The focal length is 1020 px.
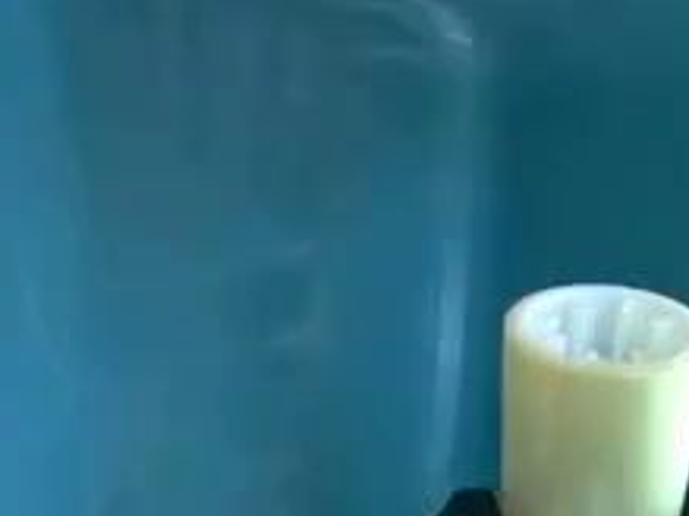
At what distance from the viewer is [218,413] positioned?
20.1 cm

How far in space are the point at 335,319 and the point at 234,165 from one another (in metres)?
0.039

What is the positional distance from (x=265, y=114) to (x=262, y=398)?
0.181 ft

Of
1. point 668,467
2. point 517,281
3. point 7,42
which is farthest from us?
point 517,281

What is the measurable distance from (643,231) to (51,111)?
0.108 metres

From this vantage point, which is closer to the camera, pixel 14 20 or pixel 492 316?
pixel 14 20

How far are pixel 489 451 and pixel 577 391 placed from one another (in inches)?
5.95

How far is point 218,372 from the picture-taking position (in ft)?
0.656

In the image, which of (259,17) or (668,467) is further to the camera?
(259,17)

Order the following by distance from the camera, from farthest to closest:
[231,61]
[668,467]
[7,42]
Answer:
1. [231,61]
2. [7,42]
3. [668,467]

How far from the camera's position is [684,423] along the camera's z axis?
0.086 metres

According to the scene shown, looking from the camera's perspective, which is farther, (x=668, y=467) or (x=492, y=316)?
(x=492, y=316)

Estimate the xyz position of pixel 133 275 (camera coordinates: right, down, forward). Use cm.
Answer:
(-3.6, 0.3, 18.7)

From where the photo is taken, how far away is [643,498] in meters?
0.086

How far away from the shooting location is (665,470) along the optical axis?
86 mm

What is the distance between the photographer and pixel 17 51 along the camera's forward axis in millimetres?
169

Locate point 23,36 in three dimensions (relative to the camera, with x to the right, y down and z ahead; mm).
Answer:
(-48, -34, 169)

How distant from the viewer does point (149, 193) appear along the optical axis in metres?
0.185

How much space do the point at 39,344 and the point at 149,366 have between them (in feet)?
0.067

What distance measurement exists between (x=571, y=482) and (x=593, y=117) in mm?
128

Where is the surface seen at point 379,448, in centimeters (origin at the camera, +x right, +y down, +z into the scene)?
(0.8, 4.2, 22.4)

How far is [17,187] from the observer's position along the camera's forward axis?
17.3 centimetres

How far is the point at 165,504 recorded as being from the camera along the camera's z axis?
0.198 m
